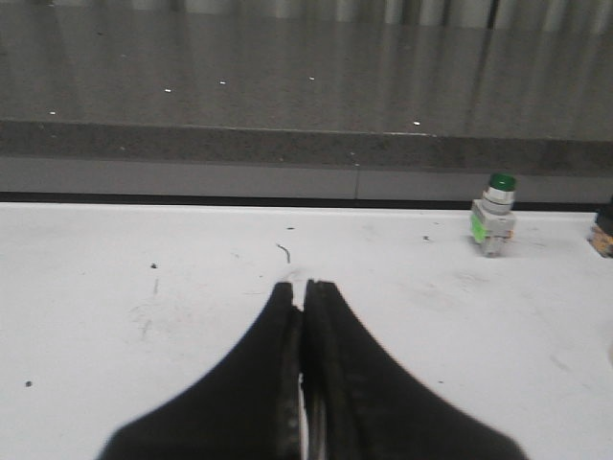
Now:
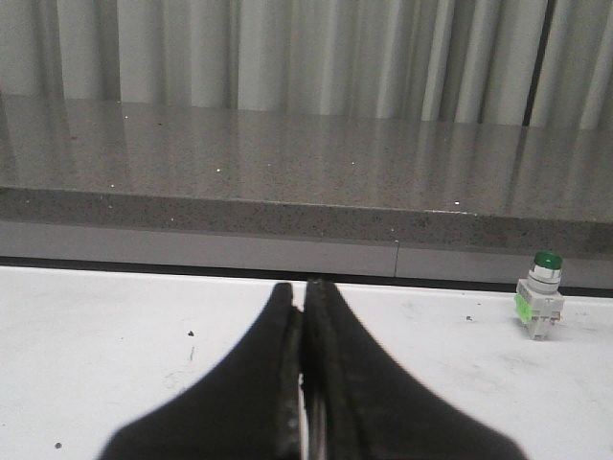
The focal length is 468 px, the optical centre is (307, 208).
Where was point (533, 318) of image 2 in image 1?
[486, 237]
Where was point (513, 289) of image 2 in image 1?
[469, 207]
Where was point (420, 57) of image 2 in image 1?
out of view
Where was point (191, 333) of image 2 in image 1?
[153, 266]
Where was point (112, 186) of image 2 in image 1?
[52, 113]
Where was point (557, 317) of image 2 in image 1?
[509, 236]
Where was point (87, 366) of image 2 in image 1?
[48, 306]
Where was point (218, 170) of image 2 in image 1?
[169, 90]
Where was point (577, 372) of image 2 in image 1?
[522, 285]
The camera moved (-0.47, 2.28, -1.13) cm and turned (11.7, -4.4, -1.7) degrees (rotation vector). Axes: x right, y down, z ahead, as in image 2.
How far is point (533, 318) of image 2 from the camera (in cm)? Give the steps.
Match in image 1: (486, 237)
Lens distortion: small
Without the rotation = (486, 237) rotated by (-11.7, 4.4, 1.7) degrees = (534, 345)
Parallax in y = 345 − 318 = 27 px
Pixels from centre = 345 − 208 = 137 px
Depth = (focal length × move down − pixels from centre × move ahead) / parallax = (468 × 2.28 − 137 × (-1.13)) / 27 = (1067.04 − (-154.81)) / 27 = 1221.85 / 27 = 45.3 cm
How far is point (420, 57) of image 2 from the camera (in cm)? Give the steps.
Match in image 1: out of view, so can't triangulate
Depth ≈ 108.2 cm
